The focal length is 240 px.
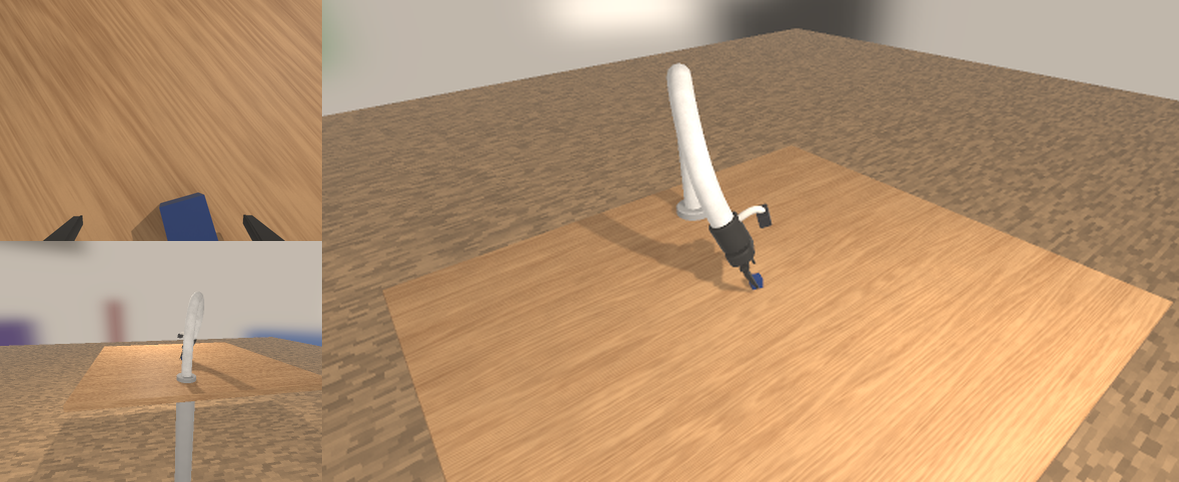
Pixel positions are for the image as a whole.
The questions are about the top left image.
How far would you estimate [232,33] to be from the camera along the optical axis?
0.160 metres

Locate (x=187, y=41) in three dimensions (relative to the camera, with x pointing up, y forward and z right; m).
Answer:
(0.052, 0.159, 0.018)

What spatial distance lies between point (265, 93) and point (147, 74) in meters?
0.075

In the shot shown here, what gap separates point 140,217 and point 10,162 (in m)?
0.084

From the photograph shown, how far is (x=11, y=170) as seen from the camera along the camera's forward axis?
141mm

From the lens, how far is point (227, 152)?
0.141m

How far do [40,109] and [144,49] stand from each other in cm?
7.6

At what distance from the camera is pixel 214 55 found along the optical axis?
6.14 inches

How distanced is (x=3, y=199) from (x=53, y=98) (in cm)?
6.5

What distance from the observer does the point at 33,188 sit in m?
0.138

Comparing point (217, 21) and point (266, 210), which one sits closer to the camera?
point (266, 210)

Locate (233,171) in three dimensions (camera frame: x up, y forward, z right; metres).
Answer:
(-0.029, 0.138, 0.042)

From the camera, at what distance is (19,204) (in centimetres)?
13.6

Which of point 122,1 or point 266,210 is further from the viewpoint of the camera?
point 122,1

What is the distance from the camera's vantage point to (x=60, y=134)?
145mm

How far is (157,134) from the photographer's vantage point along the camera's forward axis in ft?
0.473

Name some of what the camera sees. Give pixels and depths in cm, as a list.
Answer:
- block [187, 219]: 11.2 cm
